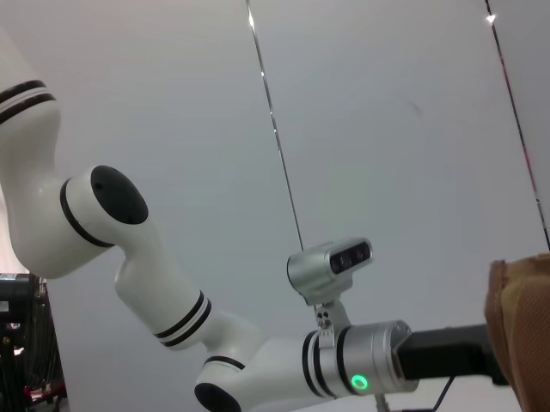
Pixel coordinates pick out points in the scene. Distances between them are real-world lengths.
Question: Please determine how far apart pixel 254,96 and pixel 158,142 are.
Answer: roughly 17.1 cm

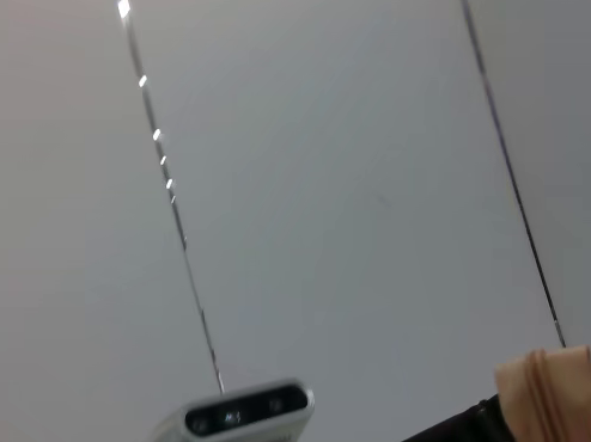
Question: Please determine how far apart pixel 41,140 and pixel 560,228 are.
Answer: roughly 58.7 cm

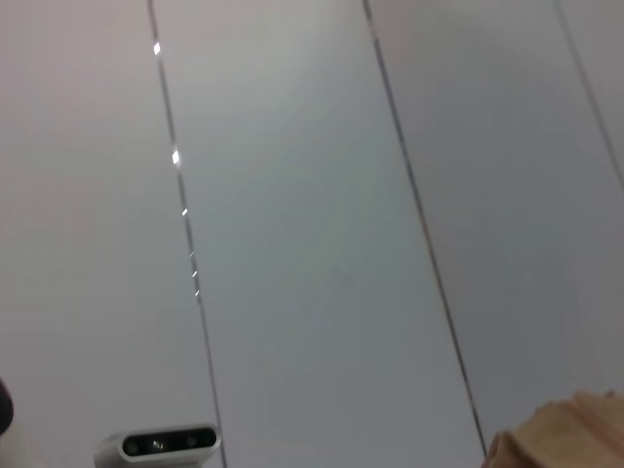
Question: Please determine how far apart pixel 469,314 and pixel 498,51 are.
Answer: roughly 40.3 cm

